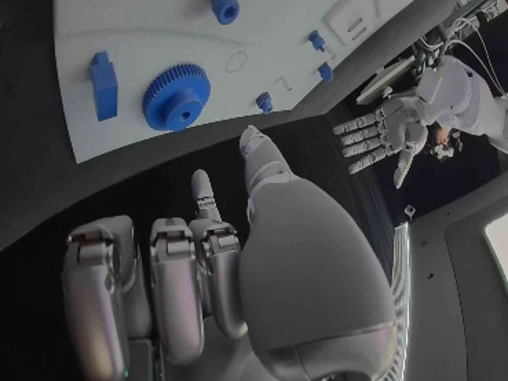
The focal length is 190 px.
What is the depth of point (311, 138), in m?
1.26
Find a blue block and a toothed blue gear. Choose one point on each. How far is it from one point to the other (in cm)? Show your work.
Blue block: pixel (103, 77), depth ≈ 7.0 cm
Toothed blue gear: pixel (179, 94), depth ≈ 13.2 cm
Difference in the image plane ≈ 2.5 cm
Depth difference = 13.2 - 7.0 = 6.2 cm
Total distance = sqrt(difference in the image plane^2 + depth difference^2) = sqrt(2.5^2 + 6.2^2) = 6.7 cm
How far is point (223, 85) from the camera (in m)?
0.18
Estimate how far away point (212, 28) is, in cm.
9.6
